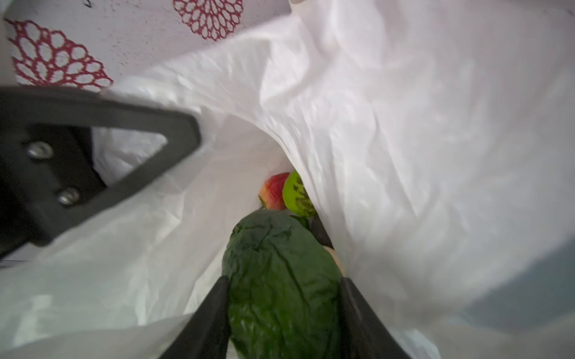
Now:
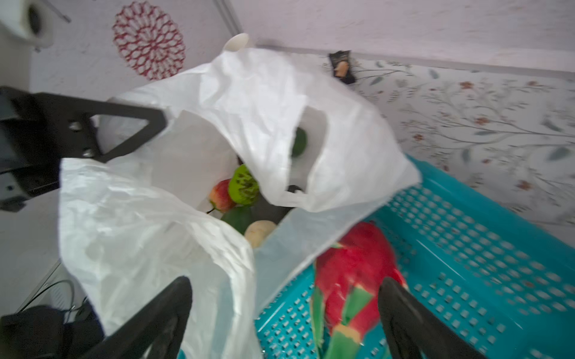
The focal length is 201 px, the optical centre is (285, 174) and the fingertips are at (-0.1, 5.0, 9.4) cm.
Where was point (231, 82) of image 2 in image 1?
[332, 64]
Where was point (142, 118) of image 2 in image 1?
[157, 132]
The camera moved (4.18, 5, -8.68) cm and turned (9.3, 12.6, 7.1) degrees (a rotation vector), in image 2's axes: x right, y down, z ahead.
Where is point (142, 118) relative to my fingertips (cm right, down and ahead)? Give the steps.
In image 1: (157, 132)
Lens distortion: small
With the camera's turn undone = (157, 132) rotated by (-9.3, -12.6, -7.1) degrees = (83, 182)
Parallax in y = 182 - 118 = 64 px
Pixels from centre = 182 - 174 = 8 px
Depth = (focal length * move down - pixels from centre * move ahead) / parallax = (201 * 5 - 8 * (-8.68)) / 64 = (1005 - (-69.44)) / 64 = 1074.44 / 64 = 16.8 cm
Right of the camera: about -12.0 cm
Down from the camera: about -4.4 cm
From the fingertips = (right, down, depth) - fingertips = (-12.0, -4.4, 16.8) - (-0.1, 5.0, 9.4) = (-11.9, -9.4, 7.4) cm
Between the fingers? no
